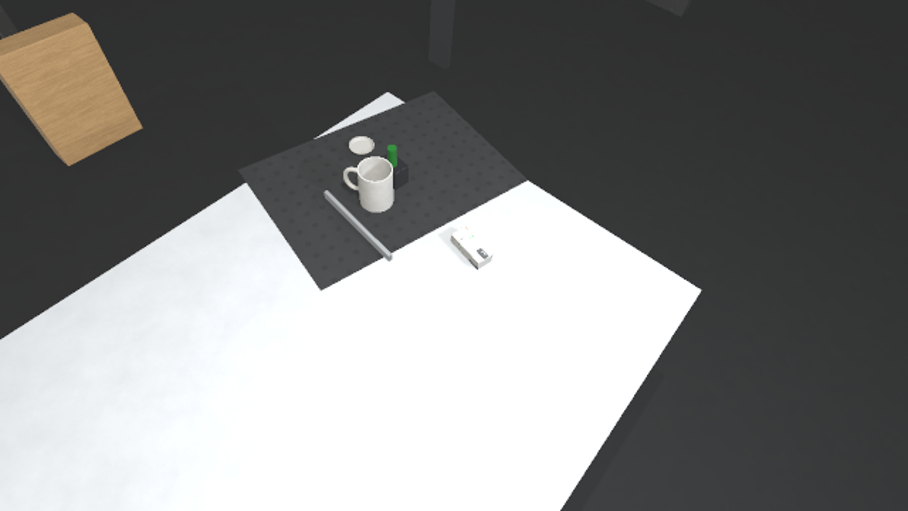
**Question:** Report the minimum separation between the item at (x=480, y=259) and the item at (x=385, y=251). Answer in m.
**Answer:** 0.133 m

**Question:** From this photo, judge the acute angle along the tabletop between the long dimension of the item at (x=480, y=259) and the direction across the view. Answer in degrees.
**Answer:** 52°

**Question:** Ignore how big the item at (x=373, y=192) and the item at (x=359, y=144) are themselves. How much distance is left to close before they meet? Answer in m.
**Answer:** 0.102 m

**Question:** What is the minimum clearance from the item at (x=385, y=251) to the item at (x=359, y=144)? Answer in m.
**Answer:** 0.138 m

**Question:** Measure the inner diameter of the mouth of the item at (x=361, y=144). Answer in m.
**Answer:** 0.059 m

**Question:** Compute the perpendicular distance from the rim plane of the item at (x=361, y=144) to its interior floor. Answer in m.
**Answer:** 0.007 m

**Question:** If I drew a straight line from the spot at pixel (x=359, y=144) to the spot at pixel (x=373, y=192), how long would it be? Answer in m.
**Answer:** 0.226 m

